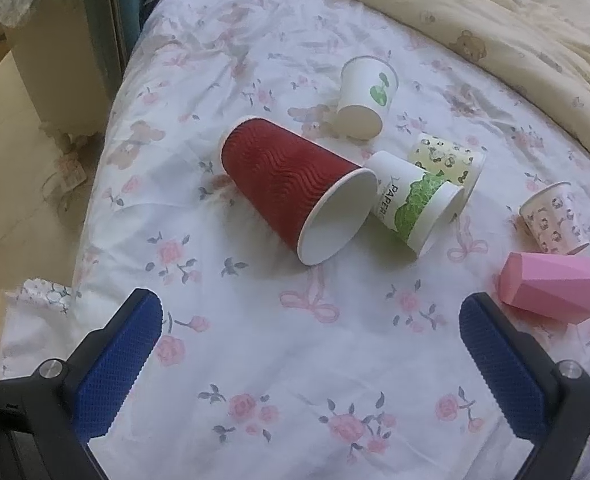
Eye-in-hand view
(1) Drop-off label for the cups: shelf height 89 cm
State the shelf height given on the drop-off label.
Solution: 89 cm
(2) what depth is the pink faceted cup at column 550, row 287 at
Use centimeters. Leave out the unit.
Solution: 24.6
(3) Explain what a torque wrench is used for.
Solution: It tightens a bolt or nut to a specific, measured torque.
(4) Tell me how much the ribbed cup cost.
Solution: I can't tell the cup's price from a photo.
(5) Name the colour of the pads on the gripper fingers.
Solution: Dark blue
(6) How much distance separates the camera from the floral bed sheet at column 251, row 329 in centimeters? Leave out the unit.
Solution: 25.1
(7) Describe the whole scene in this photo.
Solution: Several paper cups, most of them lying on their sides, are scattered on a white sheet printed with flowers and bows. A pink faceted object is at the right edge, and a cream-coloured fabric lies across the top right corner. Two gripper fingers with blue pads reach in from the lower left and lower right.
